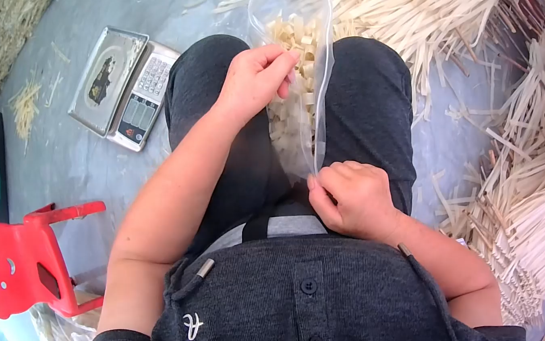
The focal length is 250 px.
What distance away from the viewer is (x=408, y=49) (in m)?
0.650

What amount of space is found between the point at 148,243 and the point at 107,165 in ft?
2.188

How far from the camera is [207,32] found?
2.339 feet

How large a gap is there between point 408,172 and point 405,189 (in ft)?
0.087

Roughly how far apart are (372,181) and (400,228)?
0.247 ft

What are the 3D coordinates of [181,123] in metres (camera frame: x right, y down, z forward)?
(-0.131, -0.066, 0.332)

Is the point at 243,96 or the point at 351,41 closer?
the point at 243,96

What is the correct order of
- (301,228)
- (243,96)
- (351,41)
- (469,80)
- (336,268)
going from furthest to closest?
1. (469,80)
2. (351,41)
3. (301,228)
4. (243,96)
5. (336,268)

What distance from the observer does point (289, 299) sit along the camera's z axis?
6.55 inches

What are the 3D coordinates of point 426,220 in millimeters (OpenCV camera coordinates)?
(527, 180, 719)

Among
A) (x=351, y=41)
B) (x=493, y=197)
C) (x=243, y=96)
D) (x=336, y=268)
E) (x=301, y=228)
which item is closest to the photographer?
(x=336, y=268)

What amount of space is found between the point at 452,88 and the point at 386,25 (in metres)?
0.338

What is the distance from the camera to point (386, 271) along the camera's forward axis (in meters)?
0.174

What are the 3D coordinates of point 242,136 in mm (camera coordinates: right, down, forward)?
(-44, -50, 361)

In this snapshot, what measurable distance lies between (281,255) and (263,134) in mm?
218

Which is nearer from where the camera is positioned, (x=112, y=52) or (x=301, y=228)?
(x=301, y=228)

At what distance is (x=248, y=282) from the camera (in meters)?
0.174

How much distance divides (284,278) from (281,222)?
5.20 inches

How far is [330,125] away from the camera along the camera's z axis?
0.347 m

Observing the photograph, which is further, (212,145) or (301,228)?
(301,228)

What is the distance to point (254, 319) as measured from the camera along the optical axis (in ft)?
0.505

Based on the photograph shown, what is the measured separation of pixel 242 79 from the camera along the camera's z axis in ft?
0.843

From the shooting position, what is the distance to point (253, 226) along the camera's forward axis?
1.006 feet
